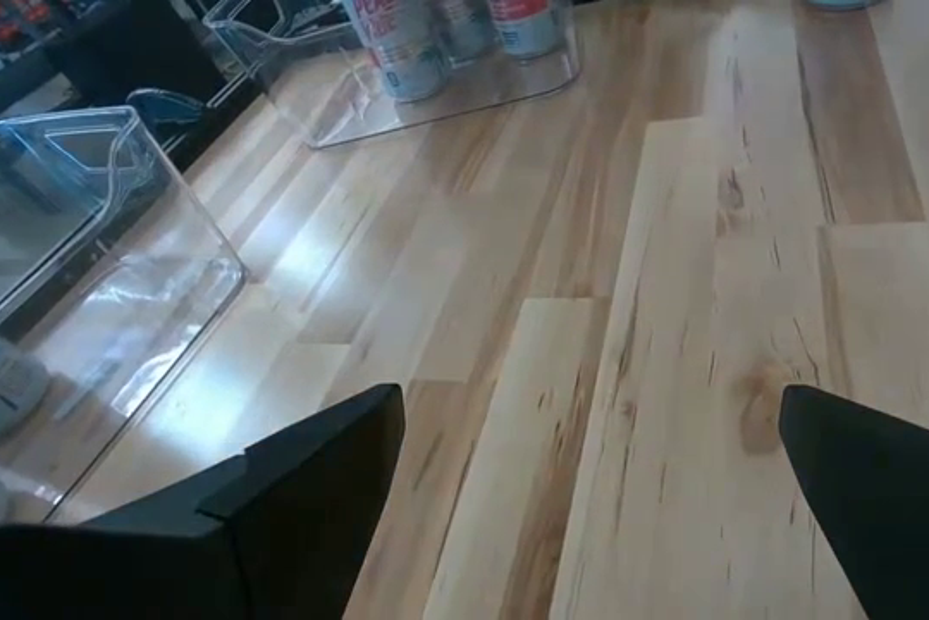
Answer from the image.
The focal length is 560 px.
**gap between jaw tips and the silvery soda can seen at [535, 42] in centimeters?**
35.2

